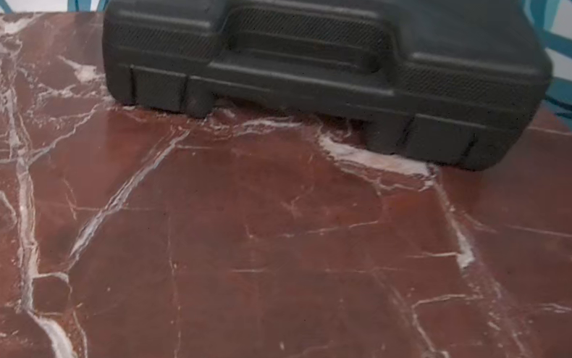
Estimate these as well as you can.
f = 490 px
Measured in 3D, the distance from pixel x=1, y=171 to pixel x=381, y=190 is 8.4 inches.
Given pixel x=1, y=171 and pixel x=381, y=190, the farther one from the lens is pixel x=381, y=190.
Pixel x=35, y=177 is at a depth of 9.8 inches.
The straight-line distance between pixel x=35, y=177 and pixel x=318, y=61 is 6.8 inches.
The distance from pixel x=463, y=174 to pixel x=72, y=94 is 9.5 inches.
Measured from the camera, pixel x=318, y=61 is 11.8 inches away.
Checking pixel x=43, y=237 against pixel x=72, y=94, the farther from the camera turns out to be pixel x=72, y=94.
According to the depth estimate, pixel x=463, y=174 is 12.7 inches from the camera.
